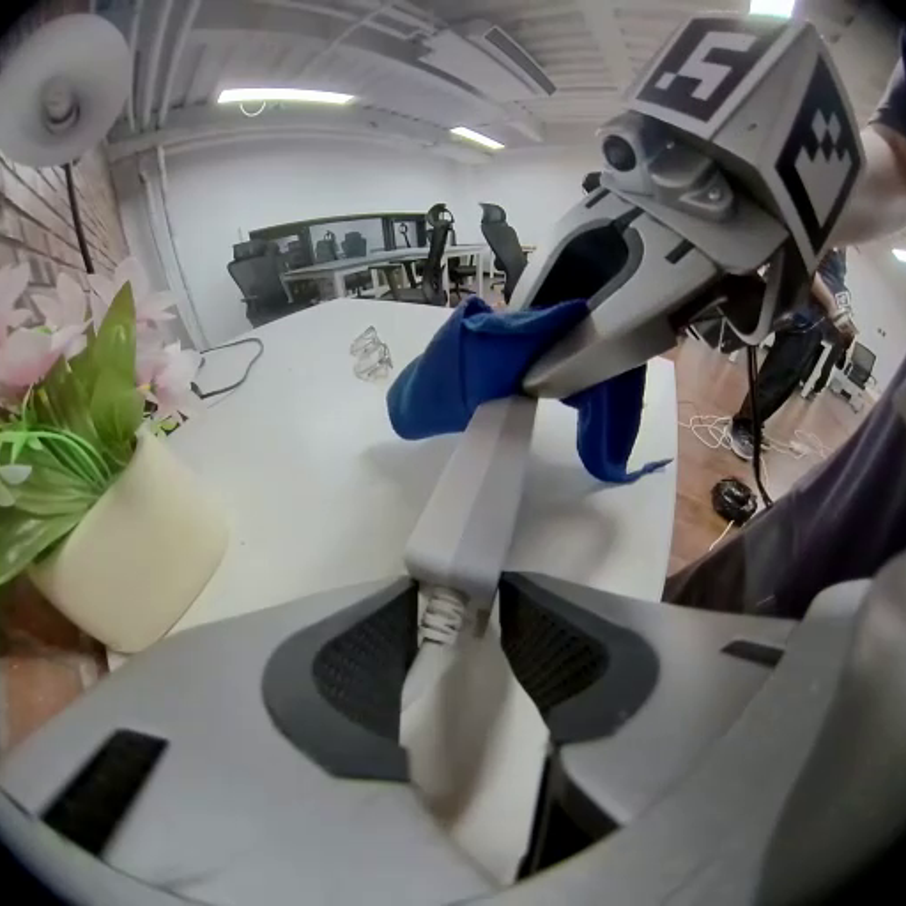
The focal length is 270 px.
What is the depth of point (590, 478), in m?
0.166
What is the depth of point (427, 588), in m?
0.090
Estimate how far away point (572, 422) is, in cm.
21.2
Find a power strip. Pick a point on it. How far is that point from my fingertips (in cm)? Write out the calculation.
Where the fingertips would meet: at (472, 564), depth ≈ 11.0 cm
Power strip: at (480, 487), depth ≈ 10.6 cm
Forward = object depth - fingertip depth = 10.6 - 11.0 = -0.4 cm
Right of the fingertips ≈ 0.3 cm
Down from the fingertips ≈ -3.5 cm
Distance = √(forward² + right² + down²) = √((-0.4)² + 0.3² + (-3.5)²) = 3.5 cm
